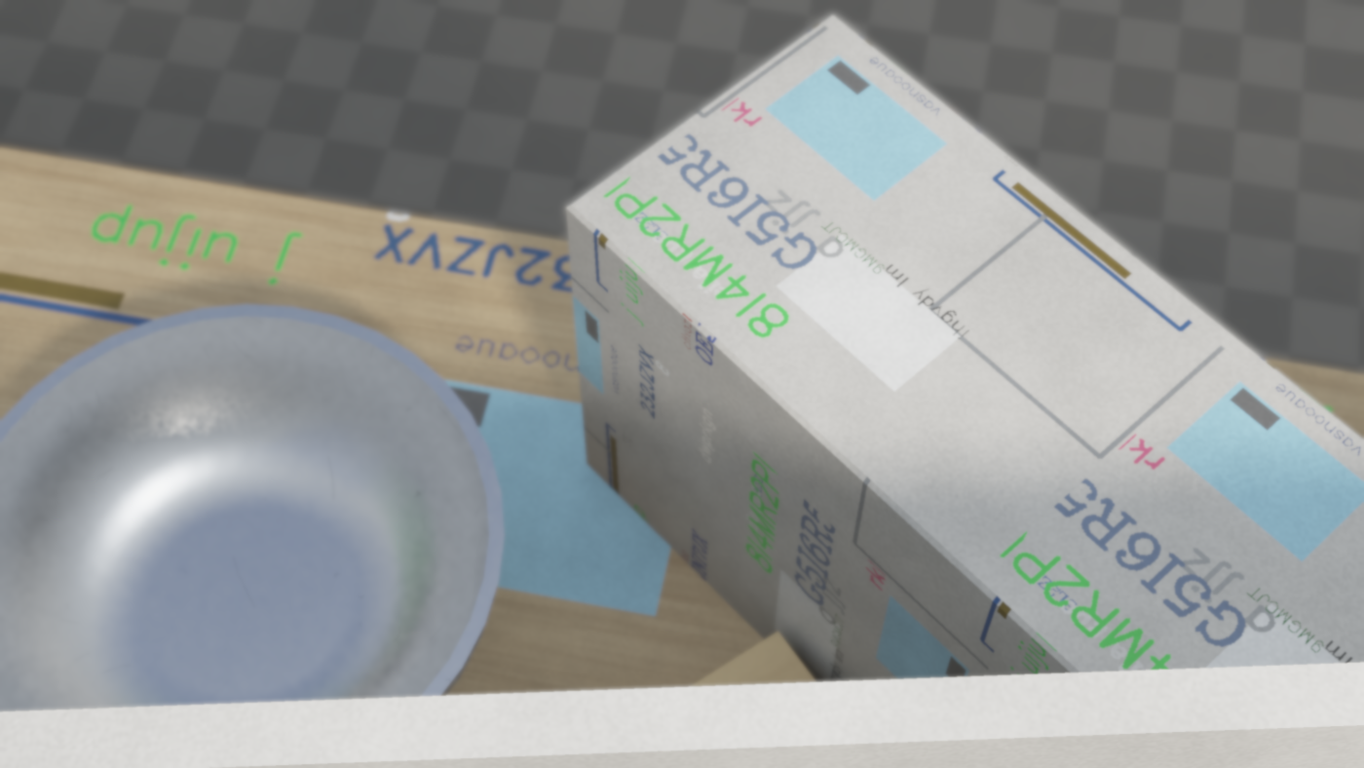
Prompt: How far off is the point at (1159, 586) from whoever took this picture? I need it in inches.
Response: Roughly 12.0 in from the viewpoint.

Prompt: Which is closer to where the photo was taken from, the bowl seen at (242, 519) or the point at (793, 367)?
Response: That's the point at (793, 367).

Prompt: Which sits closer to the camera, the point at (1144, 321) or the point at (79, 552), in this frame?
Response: the point at (1144, 321)

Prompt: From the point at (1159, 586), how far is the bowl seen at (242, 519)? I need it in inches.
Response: Straight line: 7.8 in.

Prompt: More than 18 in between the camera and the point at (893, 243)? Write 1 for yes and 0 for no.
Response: 0

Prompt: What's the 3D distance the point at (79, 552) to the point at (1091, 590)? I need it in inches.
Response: It comes to 8.4 in.

